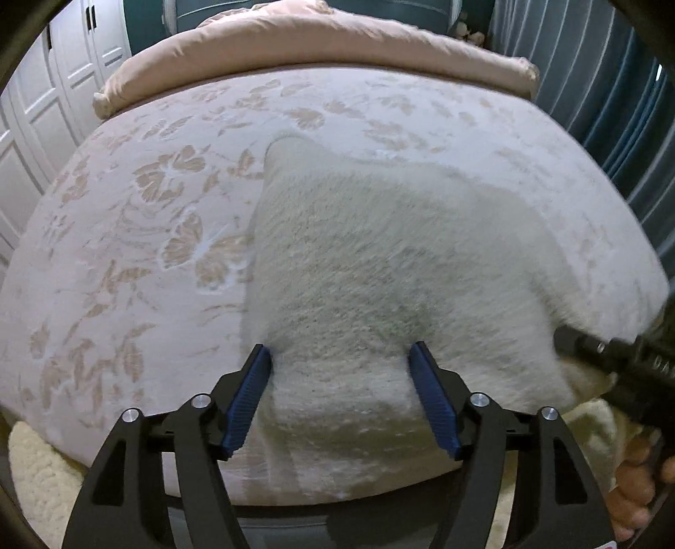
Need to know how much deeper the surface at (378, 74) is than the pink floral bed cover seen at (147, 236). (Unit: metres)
0.323 m
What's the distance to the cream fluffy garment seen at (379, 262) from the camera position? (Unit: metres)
0.128 m
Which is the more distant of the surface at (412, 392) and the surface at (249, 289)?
the surface at (249, 289)
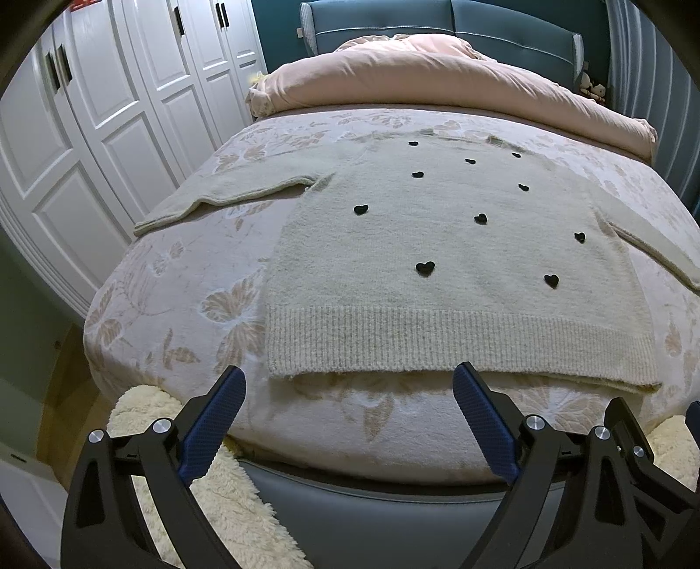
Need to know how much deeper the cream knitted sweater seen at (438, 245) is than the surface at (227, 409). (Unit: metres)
0.220 m
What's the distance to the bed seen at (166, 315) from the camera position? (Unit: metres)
0.289 m
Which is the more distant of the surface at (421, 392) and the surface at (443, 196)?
the surface at (443, 196)
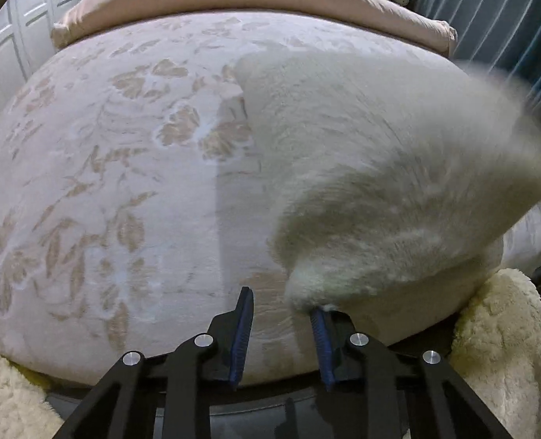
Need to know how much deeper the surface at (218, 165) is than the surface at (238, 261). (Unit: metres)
0.040 m
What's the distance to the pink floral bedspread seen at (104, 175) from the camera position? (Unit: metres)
0.191 m
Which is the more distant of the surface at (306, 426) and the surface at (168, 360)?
the surface at (306, 426)
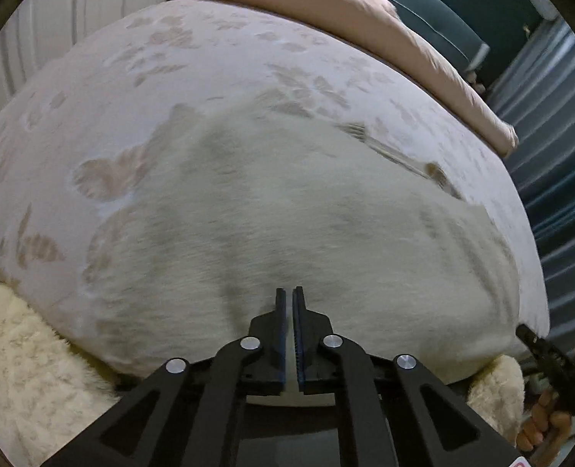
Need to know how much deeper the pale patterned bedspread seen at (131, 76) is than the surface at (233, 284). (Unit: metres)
0.068 m
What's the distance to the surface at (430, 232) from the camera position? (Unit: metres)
0.204 m
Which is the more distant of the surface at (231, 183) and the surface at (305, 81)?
the surface at (305, 81)
